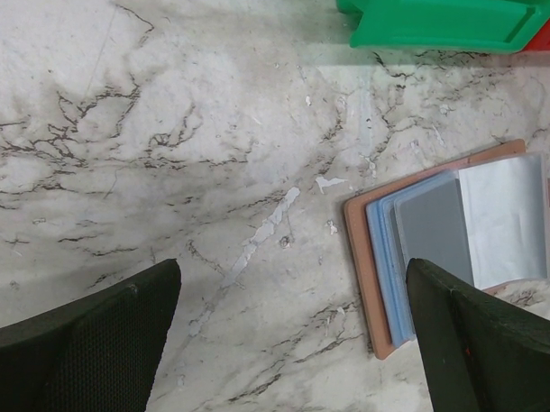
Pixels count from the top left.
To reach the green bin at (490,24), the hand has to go right.
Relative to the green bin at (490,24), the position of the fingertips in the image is lower.
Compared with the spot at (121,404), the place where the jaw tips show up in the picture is higher.
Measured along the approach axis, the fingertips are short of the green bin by 0.13 metres.
